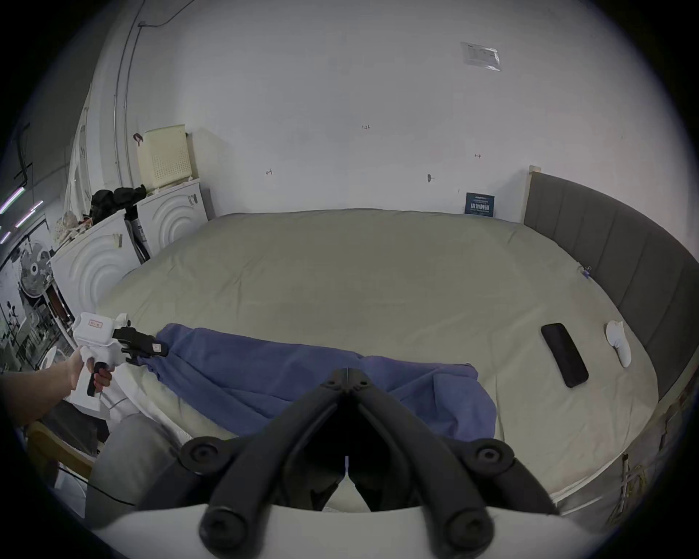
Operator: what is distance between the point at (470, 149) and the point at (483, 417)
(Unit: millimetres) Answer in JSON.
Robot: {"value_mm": 1208}
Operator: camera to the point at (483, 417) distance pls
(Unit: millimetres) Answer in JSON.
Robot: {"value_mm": 167}
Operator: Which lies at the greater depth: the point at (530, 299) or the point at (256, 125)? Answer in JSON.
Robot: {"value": "point at (256, 125)"}
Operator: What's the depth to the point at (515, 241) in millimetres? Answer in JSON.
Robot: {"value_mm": 638}
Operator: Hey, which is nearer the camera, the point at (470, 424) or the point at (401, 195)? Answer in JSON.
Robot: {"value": "point at (470, 424)"}
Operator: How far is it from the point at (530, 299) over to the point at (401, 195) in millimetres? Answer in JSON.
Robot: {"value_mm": 902}
